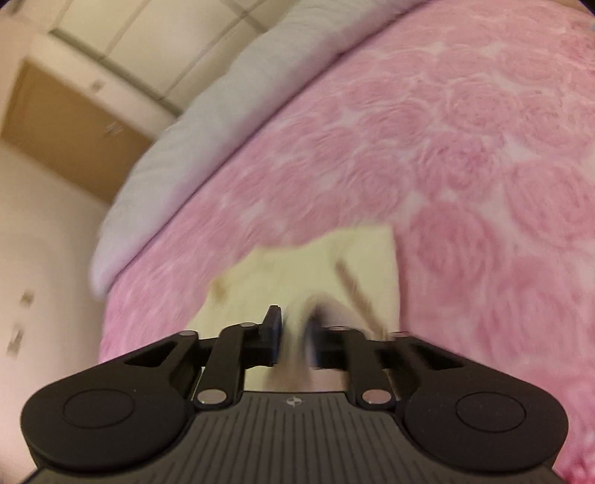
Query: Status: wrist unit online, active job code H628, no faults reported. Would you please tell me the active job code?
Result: The active job code is H628.
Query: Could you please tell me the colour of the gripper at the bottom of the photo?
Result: The gripper is black and dark grey.
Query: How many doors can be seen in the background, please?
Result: There is one door visible in the background.
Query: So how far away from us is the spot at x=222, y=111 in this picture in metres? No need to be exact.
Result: 0.69 metres
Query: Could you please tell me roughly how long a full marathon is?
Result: About 42.2 kilometres.
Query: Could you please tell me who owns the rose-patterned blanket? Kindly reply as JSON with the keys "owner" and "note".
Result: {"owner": null, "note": "Sorry, the photo can't show who owns the blanket."}
